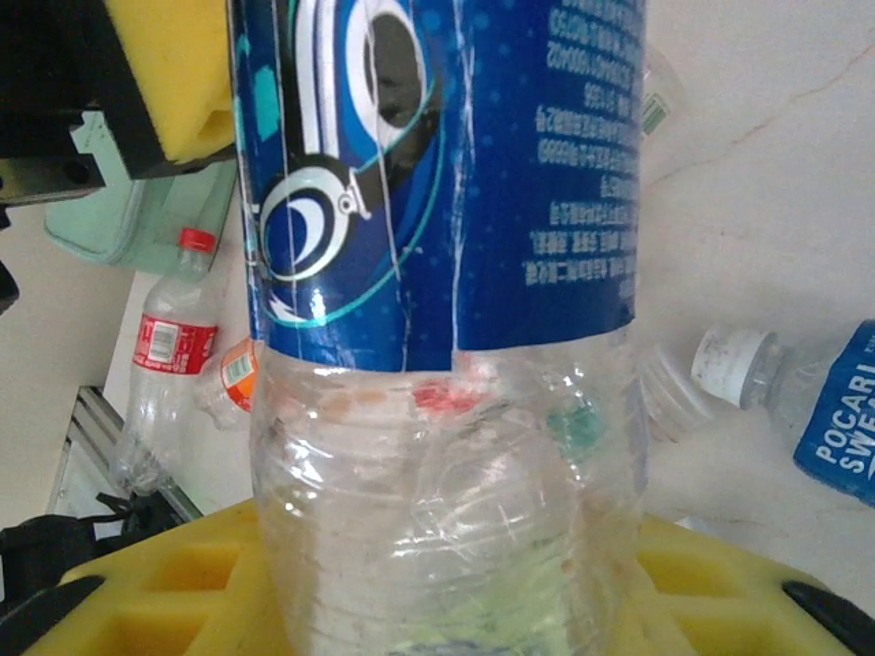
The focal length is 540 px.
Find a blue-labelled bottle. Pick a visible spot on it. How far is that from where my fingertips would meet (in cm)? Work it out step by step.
Where the fingertips would meet: at (442, 520), depth ≈ 9.4 cm
Blue-labelled bottle: at (439, 149), depth ≈ 5.1 cm
Forward = object depth - fingertip depth = 5.1 - 9.4 = -4.3 cm
Right of the fingertips ≈ -0.1 cm
Down from the fingertips ≈ -5.1 cm
Total distance = √(forward² + right² + down²) = √((-4.3)² + (-0.1)² + (-5.1)²) = 6.7 cm
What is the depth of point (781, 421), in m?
0.193
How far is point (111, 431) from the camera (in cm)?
61.8
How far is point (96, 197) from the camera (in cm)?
49.4
